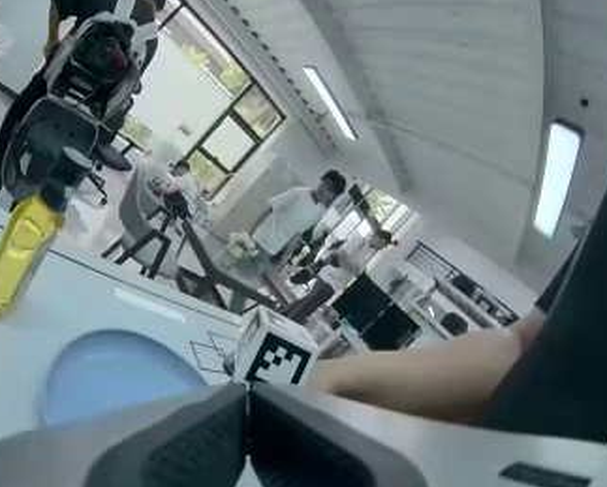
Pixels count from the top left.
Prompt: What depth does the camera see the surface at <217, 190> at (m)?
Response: 4.194

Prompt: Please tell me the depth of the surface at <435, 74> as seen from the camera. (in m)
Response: 2.209

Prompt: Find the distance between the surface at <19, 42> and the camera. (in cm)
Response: 172.0

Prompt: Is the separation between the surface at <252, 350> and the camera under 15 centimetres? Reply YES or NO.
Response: NO.

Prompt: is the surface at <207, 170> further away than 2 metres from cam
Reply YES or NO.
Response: YES.

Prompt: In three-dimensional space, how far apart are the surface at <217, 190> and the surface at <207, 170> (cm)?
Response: 35.7

